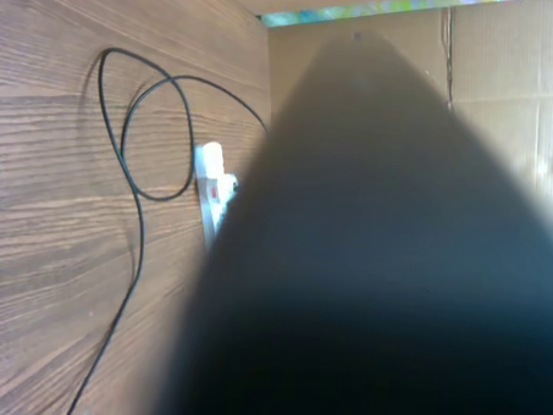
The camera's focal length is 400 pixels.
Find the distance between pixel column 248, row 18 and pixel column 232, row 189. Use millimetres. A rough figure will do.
439
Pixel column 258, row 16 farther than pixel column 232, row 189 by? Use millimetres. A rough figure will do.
234
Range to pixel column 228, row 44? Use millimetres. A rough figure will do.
830
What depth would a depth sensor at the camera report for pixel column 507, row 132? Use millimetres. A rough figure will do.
853
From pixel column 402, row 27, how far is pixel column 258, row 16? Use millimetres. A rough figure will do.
343
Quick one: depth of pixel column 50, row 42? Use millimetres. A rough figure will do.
459
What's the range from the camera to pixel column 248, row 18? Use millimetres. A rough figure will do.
908
